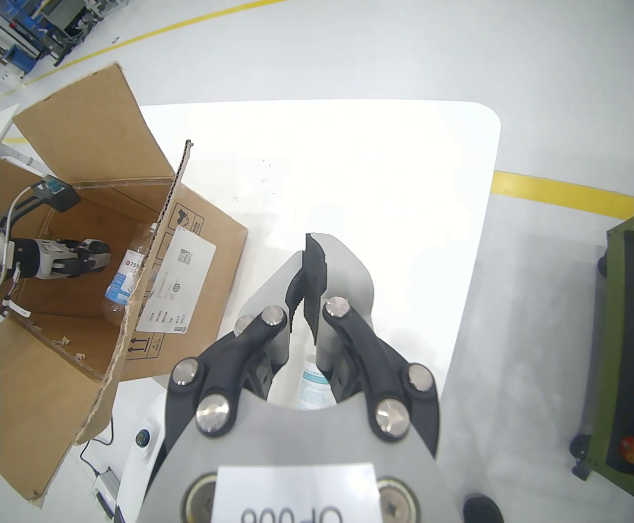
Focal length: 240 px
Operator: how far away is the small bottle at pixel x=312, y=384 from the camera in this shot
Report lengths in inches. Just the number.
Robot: 12.4
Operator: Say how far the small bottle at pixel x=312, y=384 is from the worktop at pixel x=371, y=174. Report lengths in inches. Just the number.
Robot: 12.6
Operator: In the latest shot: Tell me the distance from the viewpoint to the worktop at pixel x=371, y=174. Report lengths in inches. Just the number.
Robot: 14.8
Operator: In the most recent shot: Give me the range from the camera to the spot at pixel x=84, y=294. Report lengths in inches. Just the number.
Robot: 17.8
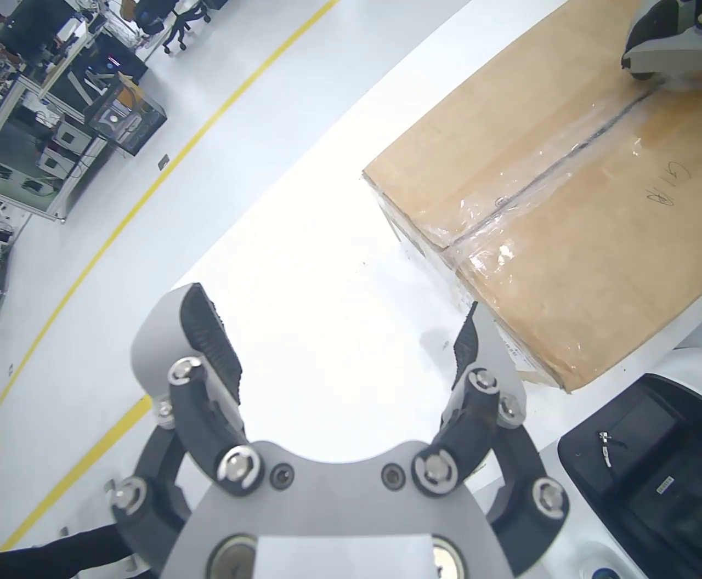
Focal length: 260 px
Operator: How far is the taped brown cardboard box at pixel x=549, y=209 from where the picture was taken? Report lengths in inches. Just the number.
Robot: 7.1
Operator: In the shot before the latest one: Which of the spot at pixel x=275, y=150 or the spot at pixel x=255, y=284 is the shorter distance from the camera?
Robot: spot at pixel x=255, y=284
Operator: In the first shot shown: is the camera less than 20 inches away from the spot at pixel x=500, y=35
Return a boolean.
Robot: False
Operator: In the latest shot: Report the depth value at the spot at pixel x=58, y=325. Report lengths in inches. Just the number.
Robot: 78.9
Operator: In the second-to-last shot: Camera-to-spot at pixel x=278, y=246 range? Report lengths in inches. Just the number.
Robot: 15.6
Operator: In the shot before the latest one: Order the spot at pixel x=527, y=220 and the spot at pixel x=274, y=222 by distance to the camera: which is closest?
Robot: spot at pixel x=274, y=222
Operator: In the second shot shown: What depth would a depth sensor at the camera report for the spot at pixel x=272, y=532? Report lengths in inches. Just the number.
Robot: 2.1
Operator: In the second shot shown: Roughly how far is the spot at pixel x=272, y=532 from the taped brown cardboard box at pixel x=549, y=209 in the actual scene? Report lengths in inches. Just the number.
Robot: 9.2
